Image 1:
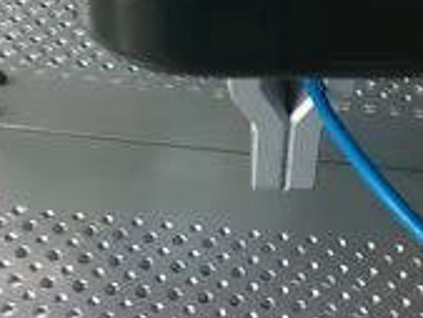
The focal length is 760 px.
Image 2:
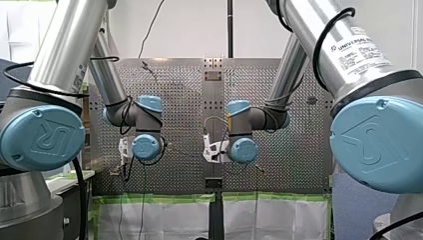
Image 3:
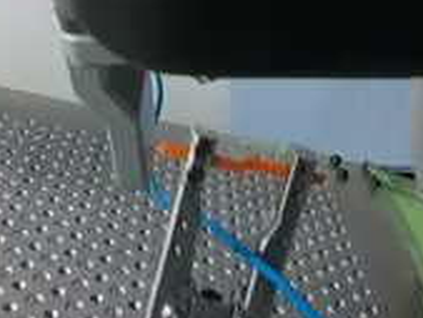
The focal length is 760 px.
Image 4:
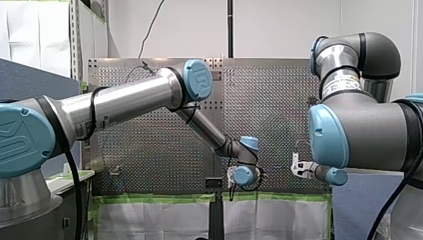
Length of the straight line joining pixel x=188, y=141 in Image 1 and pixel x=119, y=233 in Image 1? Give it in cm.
That's roughly 9.2 cm.
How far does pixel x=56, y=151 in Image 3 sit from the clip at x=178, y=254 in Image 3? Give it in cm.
Approximately 38.1 cm.
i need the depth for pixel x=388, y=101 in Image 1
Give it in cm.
Its depth is about 60.0 cm.
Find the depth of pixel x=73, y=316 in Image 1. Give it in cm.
47.7 cm or so.
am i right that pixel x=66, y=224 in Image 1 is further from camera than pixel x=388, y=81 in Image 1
nope
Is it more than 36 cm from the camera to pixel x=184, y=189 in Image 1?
yep
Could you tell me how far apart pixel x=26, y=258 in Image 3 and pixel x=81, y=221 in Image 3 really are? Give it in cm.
Somewhere around 6.2 cm.
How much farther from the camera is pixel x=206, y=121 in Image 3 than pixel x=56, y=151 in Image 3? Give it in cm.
About 56.2 cm.
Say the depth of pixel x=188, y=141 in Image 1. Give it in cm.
Approximately 56.1 cm.
